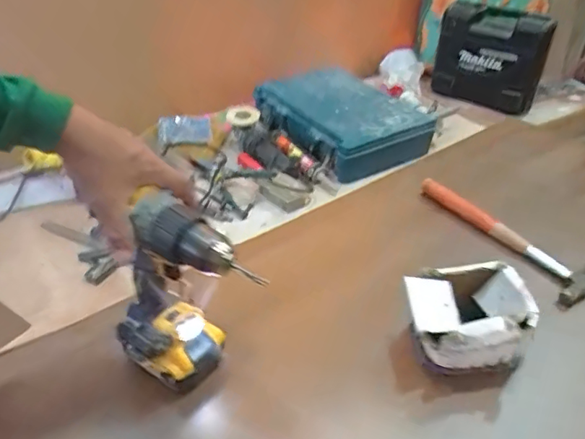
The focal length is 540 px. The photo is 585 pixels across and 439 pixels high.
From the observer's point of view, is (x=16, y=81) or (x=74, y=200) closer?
(x=16, y=81)

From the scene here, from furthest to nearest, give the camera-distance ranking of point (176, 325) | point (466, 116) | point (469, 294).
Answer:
point (466, 116), point (469, 294), point (176, 325)

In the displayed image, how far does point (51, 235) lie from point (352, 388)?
85.7 centimetres

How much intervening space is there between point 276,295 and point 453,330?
0.236 m

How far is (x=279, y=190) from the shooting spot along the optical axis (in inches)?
52.39

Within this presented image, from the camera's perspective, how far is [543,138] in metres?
1.068

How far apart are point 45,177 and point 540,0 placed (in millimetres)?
1642

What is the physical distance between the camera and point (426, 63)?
6.110 ft

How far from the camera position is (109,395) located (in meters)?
0.637

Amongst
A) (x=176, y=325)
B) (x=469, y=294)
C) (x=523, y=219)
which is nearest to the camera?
(x=176, y=325)

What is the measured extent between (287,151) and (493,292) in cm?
86.8

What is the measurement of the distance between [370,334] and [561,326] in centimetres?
27.2

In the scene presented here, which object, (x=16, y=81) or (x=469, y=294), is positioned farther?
(x=469, y=294)

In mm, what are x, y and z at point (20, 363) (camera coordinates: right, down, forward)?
(-328, 174, 647)

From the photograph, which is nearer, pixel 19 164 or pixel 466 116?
pixel 19 164

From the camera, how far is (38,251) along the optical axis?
1186 mm

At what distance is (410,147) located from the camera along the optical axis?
1396 mm

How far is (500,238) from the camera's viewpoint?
865 mm

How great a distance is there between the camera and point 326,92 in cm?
158.3

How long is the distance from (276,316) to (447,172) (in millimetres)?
624

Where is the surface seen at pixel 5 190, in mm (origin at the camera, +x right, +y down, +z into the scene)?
(-671, -67, 1251)

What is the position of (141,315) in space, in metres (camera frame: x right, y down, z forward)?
(-0.180, 0.114, 0.639)

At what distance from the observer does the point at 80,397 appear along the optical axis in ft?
2.062
